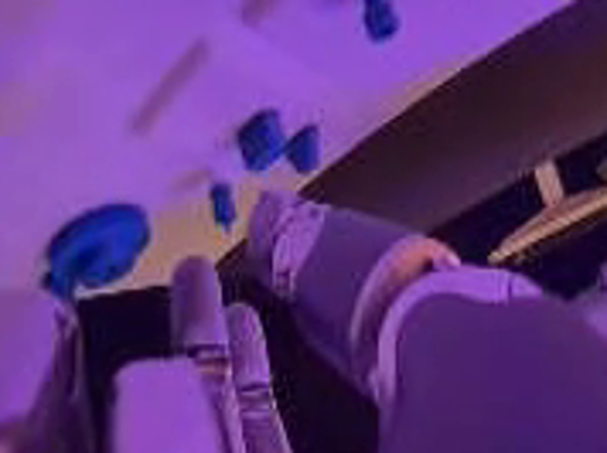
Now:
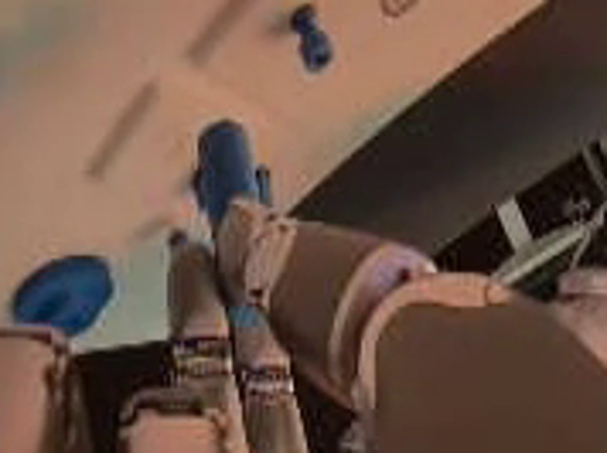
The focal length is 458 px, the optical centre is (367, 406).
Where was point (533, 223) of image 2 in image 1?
[568, 181]
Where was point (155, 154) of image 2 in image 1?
[200, 111]
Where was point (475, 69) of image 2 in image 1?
[533, 39]
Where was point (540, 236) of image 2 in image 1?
[573, 194]
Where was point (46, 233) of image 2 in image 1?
[83, 183]
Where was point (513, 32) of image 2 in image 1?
[576, 6]
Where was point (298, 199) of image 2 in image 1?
[341, 154]
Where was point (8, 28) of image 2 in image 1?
out of view
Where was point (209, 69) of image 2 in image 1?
[263, 29]
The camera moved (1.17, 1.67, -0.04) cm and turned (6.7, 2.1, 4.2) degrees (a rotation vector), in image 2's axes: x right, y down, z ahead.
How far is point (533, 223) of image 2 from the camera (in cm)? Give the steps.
In image 1: (568, 181)
Lens distortion: too large to triangulate
Depth by eye ≈ 150.7 cm
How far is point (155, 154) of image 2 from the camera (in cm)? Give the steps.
In image 1: (200, 111)
Lens distortion: too large to triangulate
Depth by eye ≈ 19.4 cm
